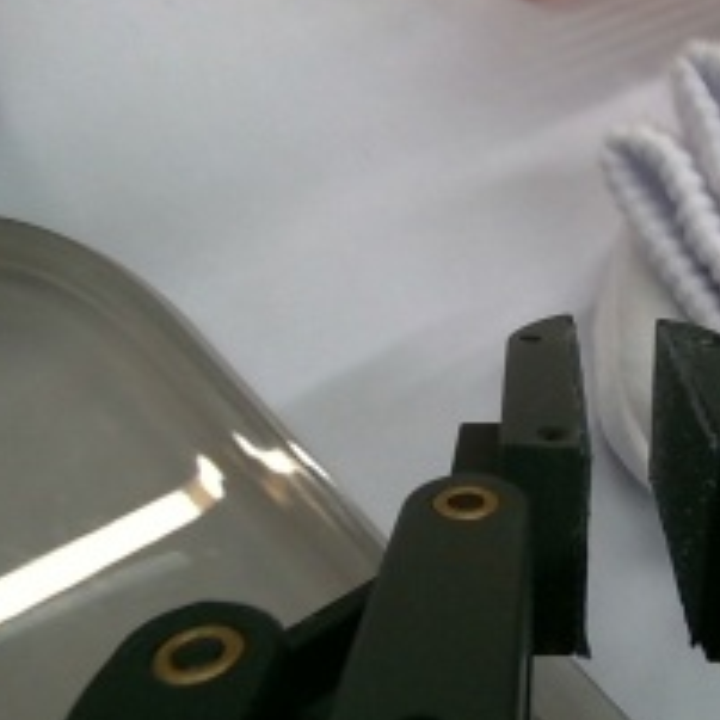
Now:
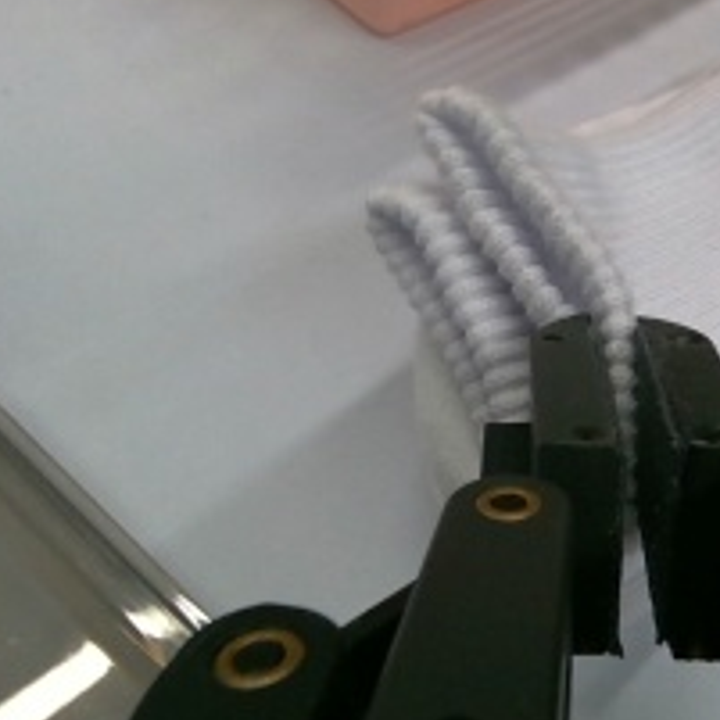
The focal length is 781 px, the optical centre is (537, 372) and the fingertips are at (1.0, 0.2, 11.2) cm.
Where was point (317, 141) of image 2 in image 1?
[470, 91]
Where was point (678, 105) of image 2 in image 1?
out of view
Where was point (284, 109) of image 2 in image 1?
[438, 53]
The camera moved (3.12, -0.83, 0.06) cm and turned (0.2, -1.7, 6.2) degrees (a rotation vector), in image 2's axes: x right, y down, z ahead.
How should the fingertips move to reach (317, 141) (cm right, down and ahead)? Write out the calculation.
Match in image 1: (470, 91)
Lens distortion: small
Corrected for the turn = (470, 91) rotated by (-0.2, 1.7, -6.2) degrees = (464, 102)
Shift in x = 464 − 317 = 147 px
Pixels from centre = 464 − 537 = -73 px
Depth = (focal length × move right − pixels from centre × move ahead) ÷ shift = (781 × 3.12 − (-73) × 0.06) ÷ 147 = (2436.72 − (-4.38)) ÷ 147 = 2441.1 ÷ 147 = 16.6 cm
Right of the camera = (x − centre x) × depth ÷ focal length = (317 − 537) × 16.6 ÷ 781 = -4.7 cm
Down from the camera = (y − centre y) × depth ÷ focal length = (141 − 372) × 16.6 ÷ 781 = -4.9 cm
Offset = (right, down, depth) − fingertips = (-4.7, -4.9, 16.6) − (1.0, 0.2, 11.2) = (-5.7, -5.1, 5.4) cm
Between the fingers? no
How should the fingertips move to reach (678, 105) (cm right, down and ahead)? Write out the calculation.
Match in image 1: out of view, so can't triangulate
Estimated depth ≈ 16.8 cm
Right of the camera = (x − centre x) × depth ÷ focal length = (678 − 537) × 16.8 ÷ 781 = 3.0 cm
Down from the camera = (y − centre y) × depth ÷ focal length = (105 − 372) × 16.8 ÷ 781 = -5.7 cm
Offset = (right, down, depth) − fingertips = (3.0, -5.7, 16.8) − (1.0, 0.2, 11.2) = (2.0, -5.9, 5.6) cm
Between the fingers? no
